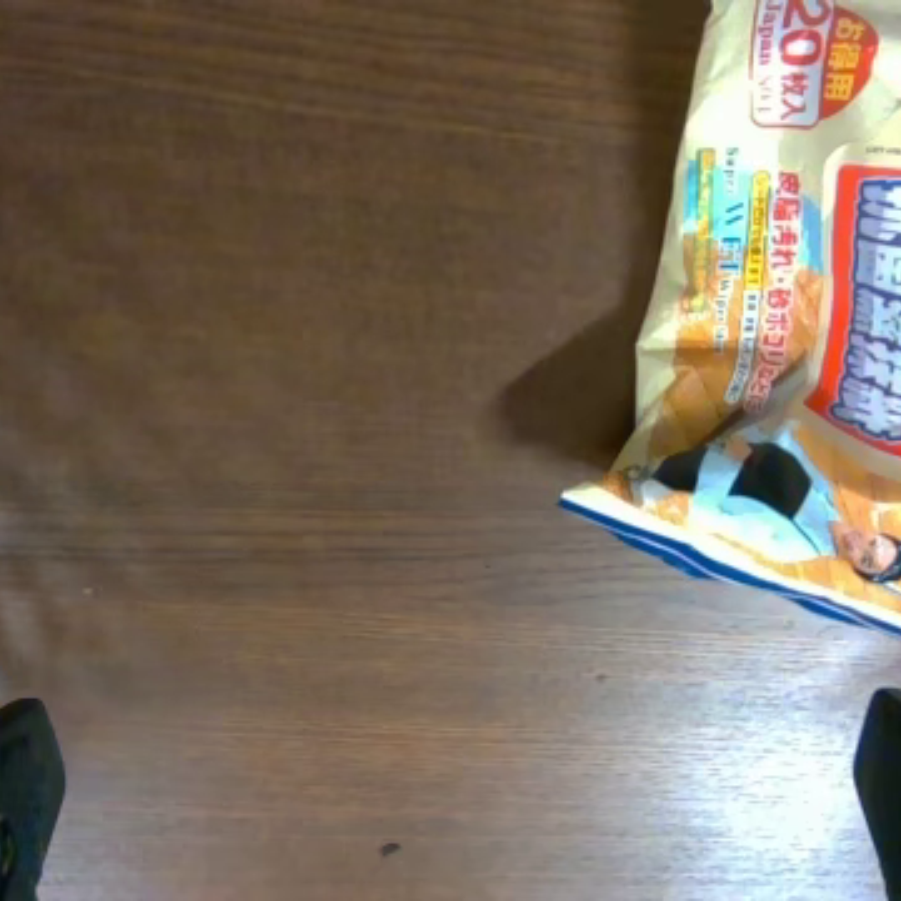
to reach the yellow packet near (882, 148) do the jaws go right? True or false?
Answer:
true
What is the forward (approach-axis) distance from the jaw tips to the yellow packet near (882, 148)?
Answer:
about 16.8 cm
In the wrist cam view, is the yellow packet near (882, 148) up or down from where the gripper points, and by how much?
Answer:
up by 4.9 cm
